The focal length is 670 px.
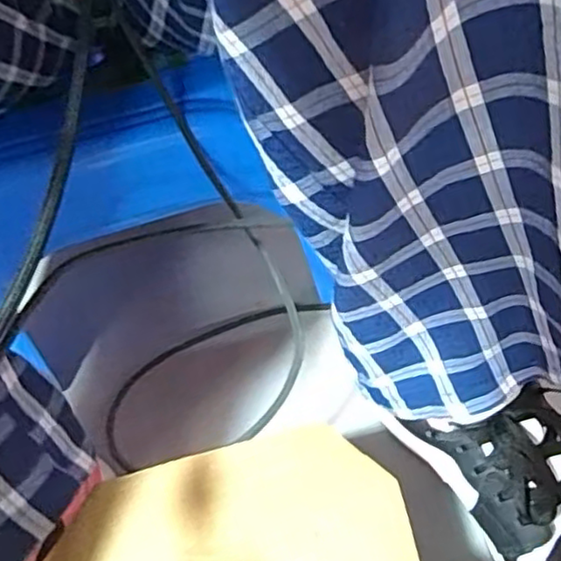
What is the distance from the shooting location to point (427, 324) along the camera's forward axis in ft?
1.037

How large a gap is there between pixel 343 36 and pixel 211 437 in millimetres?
351

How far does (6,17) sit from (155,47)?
107 mm

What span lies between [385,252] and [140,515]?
0.193 metres

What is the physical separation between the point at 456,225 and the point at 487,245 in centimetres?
2.0

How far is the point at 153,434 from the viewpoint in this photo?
49.7 centimetres

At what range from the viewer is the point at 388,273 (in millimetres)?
278

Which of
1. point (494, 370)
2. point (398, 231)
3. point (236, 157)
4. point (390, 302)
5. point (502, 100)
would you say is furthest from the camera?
point (236, 157)

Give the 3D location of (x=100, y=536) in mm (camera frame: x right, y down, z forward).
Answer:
(-89, 130, 348)

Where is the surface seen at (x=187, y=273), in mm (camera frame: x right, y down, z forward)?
(-79, -5, 625)

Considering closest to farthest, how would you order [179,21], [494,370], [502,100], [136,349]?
1. [502,100]
2. [494,370]
3. [179,21]
4. [136,349]

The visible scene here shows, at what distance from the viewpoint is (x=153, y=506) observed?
0.353 metres

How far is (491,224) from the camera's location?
0.257 m

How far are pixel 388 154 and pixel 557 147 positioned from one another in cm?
5.3

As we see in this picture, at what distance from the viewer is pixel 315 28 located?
21.1cm

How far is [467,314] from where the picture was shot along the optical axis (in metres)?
0.307

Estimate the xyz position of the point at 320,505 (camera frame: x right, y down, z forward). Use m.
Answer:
(0.020, 0.114, 0.332)

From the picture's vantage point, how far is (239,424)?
502 mm

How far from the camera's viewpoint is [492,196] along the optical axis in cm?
24.4

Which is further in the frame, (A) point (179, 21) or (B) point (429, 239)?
(A) point (179, 21)

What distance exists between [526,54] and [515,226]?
3.17 inches

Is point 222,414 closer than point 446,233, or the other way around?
point 446,233

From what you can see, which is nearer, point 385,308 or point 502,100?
point 502,100
